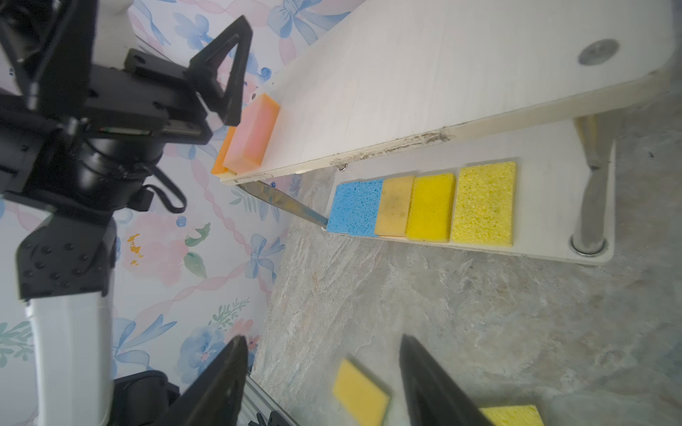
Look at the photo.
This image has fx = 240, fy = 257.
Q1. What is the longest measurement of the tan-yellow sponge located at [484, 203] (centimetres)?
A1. 12.1

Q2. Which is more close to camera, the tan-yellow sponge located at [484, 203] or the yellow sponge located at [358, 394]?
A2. tan-yellow sponge

